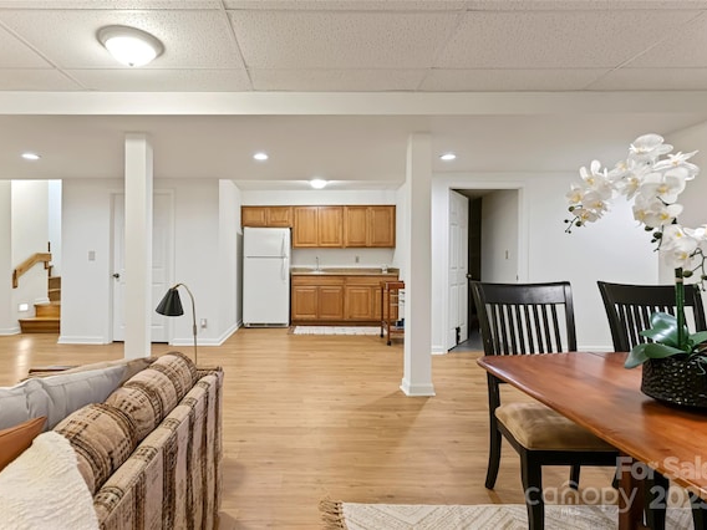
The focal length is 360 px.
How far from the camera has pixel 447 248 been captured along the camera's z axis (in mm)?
4420

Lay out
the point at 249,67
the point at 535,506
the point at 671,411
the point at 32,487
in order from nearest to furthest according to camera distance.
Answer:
1. the point at 32,487
2. the point at 671,411
3. the point at 535,506
4. the point at 249,67

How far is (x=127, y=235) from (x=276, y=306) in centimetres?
322

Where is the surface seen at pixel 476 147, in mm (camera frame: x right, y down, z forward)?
(1151, -1107, 3441)

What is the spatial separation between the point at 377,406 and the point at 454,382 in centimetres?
95

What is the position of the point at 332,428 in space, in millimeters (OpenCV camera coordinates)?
(-138, 1085, 2404)

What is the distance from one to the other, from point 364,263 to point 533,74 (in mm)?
4576

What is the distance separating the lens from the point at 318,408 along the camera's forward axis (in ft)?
8.90

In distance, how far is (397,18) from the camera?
5.91 feet

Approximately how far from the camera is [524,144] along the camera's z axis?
133 inches

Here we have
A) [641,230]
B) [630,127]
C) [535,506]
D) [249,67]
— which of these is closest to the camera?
[535,506]

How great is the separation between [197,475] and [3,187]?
20.8 feet

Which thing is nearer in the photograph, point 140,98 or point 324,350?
point 140,98

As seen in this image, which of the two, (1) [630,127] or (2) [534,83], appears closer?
(2) [534,83]

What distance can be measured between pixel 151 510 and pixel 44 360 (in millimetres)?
4134

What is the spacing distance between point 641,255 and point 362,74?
13.1 feet

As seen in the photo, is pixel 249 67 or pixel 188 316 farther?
pixel 188 316

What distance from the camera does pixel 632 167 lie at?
104 cm

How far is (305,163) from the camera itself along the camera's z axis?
388 centimetres

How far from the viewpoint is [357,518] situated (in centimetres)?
158

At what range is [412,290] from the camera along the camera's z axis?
2.99 m

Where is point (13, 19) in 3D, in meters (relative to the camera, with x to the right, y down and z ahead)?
(-1.69, -1.22, 1.77)

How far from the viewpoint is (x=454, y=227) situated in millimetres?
4591
